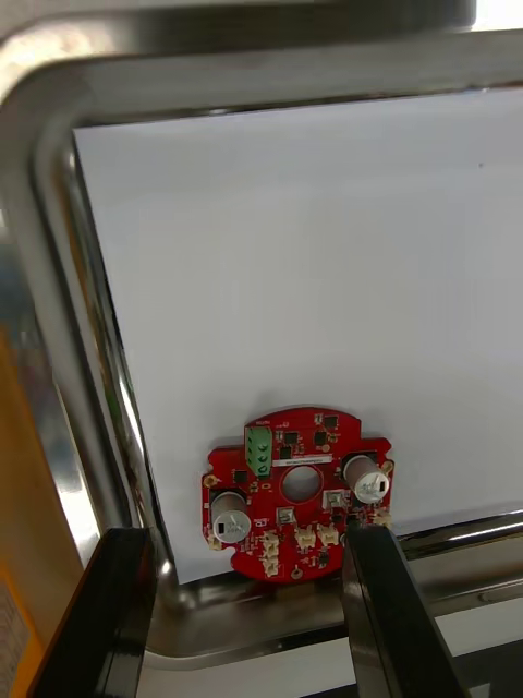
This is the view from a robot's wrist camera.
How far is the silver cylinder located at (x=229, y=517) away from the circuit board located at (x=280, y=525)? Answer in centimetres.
Roughly 3.5 centimetres
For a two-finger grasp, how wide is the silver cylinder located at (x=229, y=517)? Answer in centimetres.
Roughly 1.6 centimetres
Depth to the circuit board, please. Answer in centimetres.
Roughly 20.1 centimetres
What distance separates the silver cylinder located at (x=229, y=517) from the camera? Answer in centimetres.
Roughly 17.8 centimetres
